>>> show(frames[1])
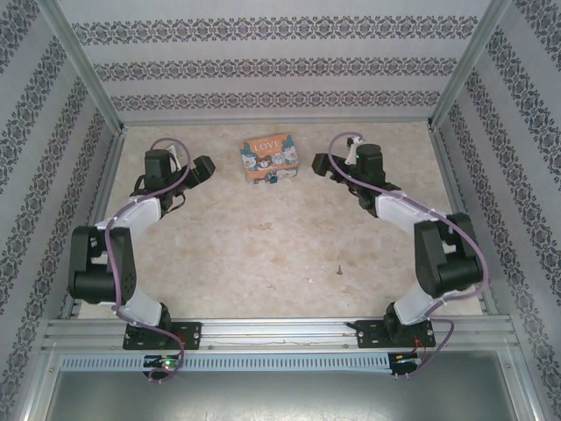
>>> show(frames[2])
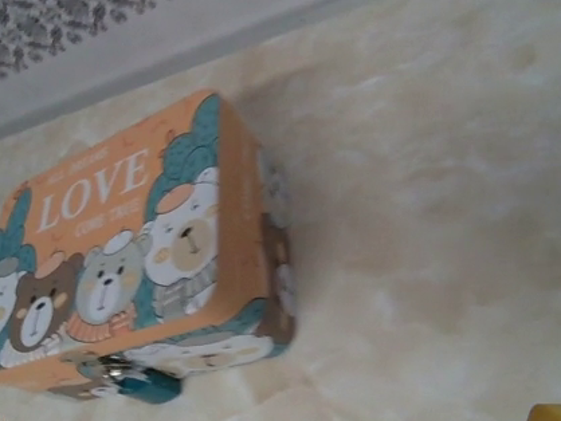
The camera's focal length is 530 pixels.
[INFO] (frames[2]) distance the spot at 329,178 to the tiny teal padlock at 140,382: 15 cm.
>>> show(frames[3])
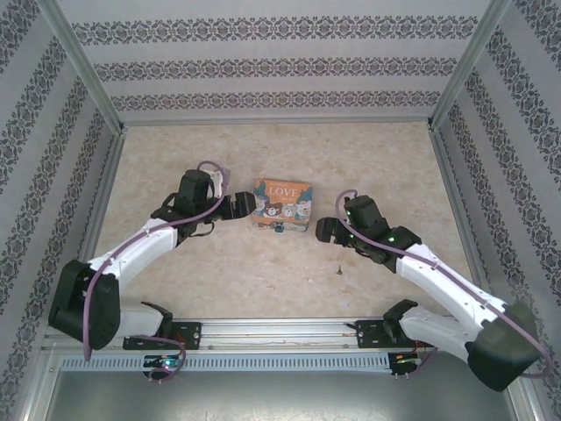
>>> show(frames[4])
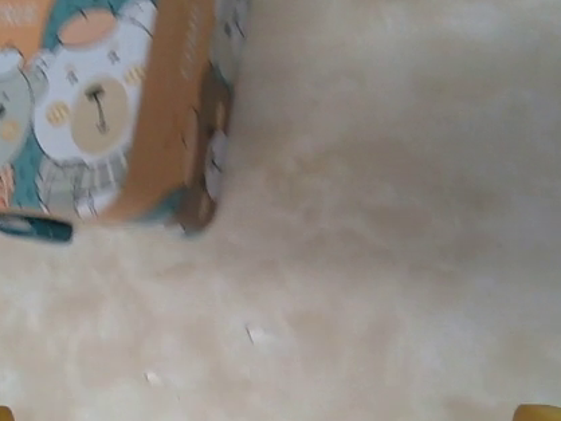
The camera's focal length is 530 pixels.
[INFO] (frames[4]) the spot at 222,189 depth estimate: 23 cm.
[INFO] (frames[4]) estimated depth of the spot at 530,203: 19 cm.
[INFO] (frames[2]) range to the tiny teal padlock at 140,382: 27 cm.
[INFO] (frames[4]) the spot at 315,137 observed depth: 22 cm.
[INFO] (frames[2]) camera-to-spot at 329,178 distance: 31 cm.
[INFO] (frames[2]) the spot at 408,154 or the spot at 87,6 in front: The spot at 408,154.
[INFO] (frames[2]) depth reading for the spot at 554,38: 28 cm.
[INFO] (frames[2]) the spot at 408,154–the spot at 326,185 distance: 5 cm.
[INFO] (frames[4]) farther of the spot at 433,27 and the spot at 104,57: The spot at 433,27.
